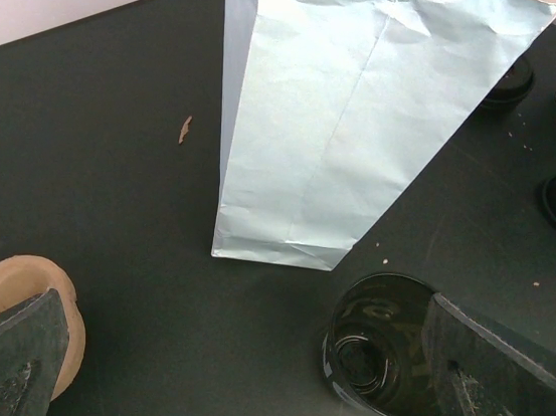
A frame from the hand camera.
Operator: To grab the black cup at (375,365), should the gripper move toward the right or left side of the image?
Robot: Right
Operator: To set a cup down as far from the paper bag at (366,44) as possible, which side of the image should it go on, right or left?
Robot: Left
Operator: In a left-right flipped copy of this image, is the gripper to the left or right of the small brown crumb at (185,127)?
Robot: Left
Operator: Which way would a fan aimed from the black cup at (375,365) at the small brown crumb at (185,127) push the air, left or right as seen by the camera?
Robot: Left
